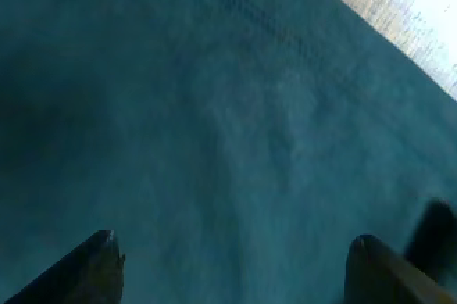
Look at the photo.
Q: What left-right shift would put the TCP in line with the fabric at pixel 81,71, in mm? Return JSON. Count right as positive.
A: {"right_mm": -58}
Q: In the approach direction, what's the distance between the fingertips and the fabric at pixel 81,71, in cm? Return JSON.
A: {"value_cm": 8.6}
